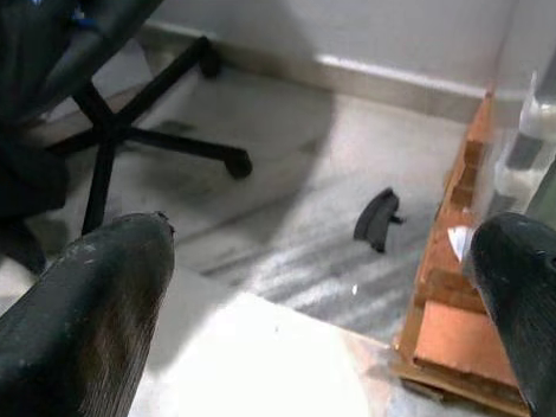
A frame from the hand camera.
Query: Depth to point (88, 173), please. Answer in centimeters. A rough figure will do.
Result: 105 centimeters
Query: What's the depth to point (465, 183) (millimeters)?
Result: 737 millimeters
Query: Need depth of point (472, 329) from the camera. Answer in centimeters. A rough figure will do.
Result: 69 centimeters
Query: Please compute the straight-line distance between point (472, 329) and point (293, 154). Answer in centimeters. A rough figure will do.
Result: 48 centimeters
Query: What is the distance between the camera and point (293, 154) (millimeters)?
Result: 982 millimeters
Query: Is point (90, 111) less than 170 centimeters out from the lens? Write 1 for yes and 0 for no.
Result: 1
